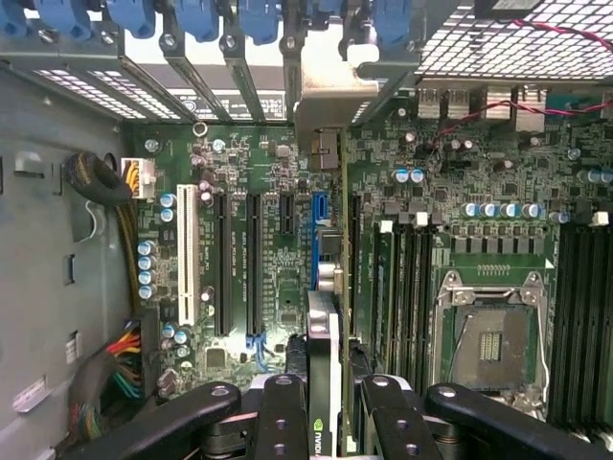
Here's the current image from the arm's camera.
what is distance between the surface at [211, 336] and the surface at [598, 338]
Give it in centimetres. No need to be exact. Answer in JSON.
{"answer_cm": 26}
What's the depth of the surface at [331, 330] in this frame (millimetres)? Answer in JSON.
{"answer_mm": 136}
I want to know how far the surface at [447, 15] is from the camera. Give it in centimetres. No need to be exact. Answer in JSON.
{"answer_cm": 13}
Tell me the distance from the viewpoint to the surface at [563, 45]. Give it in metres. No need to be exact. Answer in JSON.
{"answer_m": 0.16}
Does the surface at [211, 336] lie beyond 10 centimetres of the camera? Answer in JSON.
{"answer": true}
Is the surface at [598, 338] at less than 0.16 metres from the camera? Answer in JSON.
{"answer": false}
